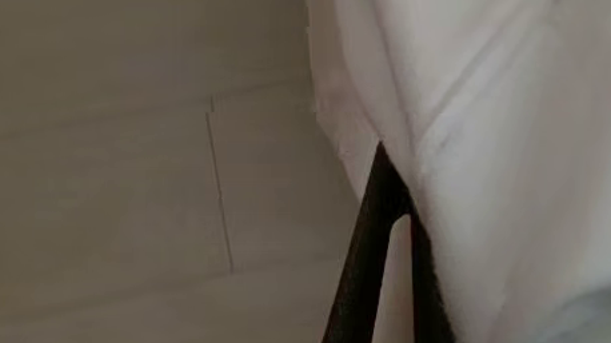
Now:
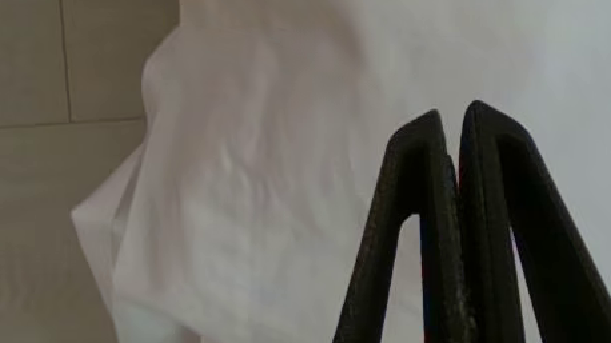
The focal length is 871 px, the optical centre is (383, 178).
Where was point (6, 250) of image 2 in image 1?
out of view
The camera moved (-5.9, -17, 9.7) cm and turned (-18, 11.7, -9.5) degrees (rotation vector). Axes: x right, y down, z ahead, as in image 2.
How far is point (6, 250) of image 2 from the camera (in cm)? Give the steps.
Same point in image 1: out of view, so can't triangulate
Depth by eye: about 72.6 cm
